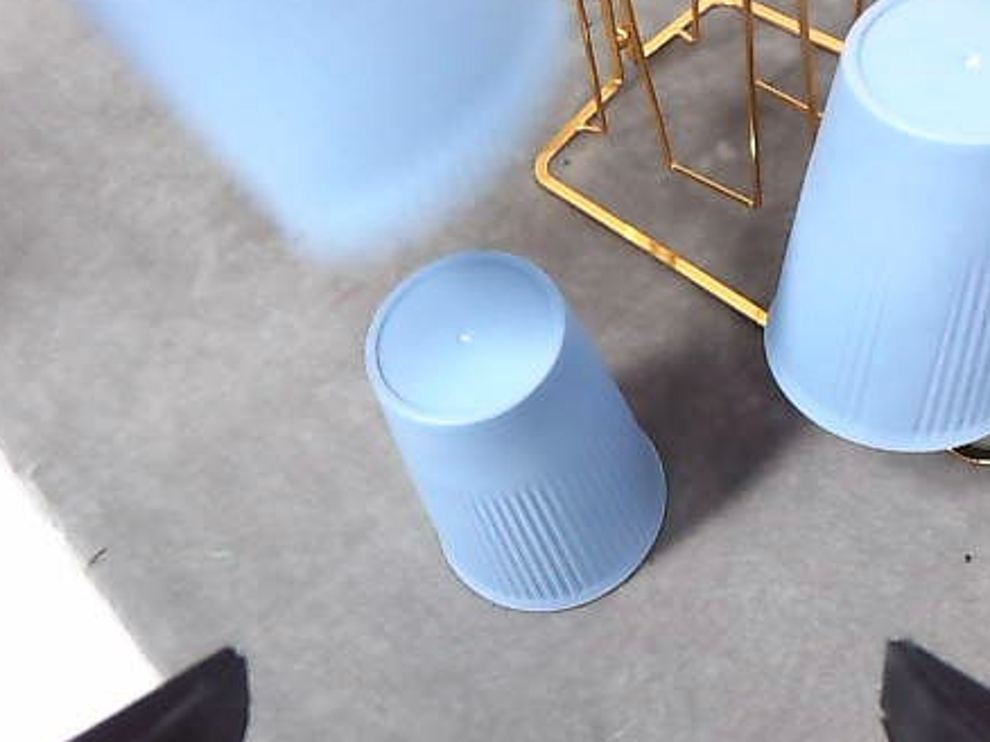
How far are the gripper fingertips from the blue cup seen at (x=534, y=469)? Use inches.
~6 inches
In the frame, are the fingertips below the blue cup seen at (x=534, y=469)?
yes
